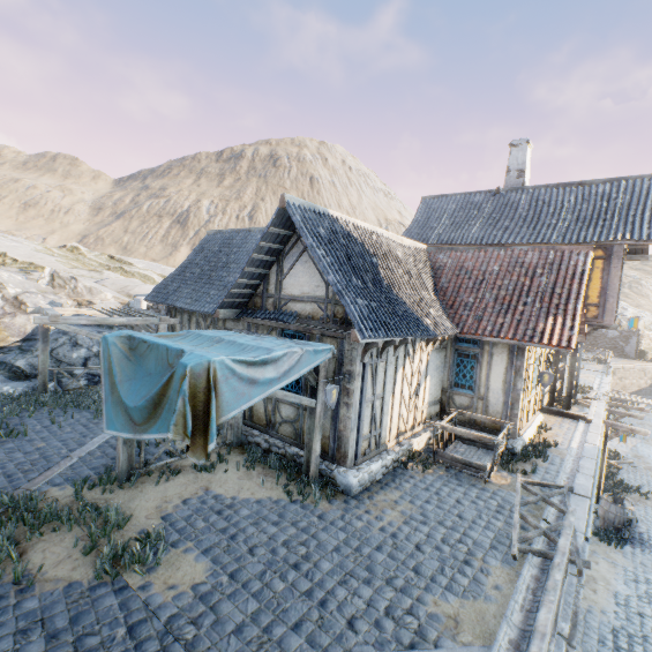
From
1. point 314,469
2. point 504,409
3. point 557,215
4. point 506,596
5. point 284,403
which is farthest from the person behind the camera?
point 557,215

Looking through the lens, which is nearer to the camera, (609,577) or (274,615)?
(274,615)

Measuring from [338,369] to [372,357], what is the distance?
82 centimetres

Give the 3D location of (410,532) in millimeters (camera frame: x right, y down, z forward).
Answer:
(1565, 3799, 6843)

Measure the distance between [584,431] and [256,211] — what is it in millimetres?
73486

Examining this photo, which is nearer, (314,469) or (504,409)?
(314,469)

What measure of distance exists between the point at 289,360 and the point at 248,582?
11.3ft

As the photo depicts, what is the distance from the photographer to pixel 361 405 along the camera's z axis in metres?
8.32

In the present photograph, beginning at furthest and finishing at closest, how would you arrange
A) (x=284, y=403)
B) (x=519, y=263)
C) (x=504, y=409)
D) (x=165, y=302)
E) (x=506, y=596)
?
(x=165, y=302)
(x=519, y=263)
(x=504, y=409)
(x=284, y=403)
(x=506, y=596)

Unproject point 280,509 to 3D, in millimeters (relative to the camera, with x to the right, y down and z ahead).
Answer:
(-861, 3558, 7319)

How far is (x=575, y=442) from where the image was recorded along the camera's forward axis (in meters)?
11.9

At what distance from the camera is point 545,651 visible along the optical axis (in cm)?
341

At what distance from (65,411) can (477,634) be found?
1190cm

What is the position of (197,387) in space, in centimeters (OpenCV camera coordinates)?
(-193, 92, 570)

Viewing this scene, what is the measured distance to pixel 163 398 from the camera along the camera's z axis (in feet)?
19.9

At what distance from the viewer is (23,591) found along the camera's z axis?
5.17 meters

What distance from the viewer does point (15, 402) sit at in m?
11.5

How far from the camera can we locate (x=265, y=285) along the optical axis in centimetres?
1023

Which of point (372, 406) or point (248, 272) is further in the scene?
point (248, 272)

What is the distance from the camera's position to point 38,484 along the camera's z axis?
7632mm

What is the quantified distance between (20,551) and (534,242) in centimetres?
1705

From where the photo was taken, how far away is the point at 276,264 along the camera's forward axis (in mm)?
10014

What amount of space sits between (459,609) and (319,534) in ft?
8.11
